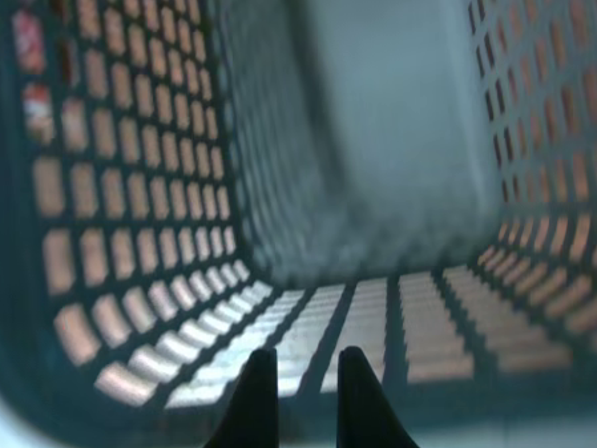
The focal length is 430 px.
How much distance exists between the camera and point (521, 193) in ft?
0.977

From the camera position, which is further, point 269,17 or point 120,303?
point 269,17

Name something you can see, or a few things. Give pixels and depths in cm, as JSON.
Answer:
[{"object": "inner lattice wall", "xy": [158, 255], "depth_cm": 27.8}]

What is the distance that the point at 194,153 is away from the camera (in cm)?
34.8

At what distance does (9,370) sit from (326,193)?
0.884ft

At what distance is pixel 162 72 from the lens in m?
0.325

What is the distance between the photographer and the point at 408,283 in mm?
329

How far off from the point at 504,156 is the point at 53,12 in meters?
0.305

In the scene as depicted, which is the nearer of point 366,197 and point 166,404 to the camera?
point 166,404

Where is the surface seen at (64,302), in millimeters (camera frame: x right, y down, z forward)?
(-109, 37, 204)

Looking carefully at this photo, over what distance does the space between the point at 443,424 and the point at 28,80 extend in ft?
0.757

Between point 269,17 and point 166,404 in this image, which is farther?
point 269,17

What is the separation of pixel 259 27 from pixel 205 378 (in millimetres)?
323

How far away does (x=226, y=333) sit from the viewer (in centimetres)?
27.2

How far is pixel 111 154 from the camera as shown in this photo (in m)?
0.255

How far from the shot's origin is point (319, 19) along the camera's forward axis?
1.281 ft

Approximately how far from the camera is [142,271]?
0.260 meters

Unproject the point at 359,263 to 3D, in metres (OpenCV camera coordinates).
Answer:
(0.054, 0.035, 0.378)
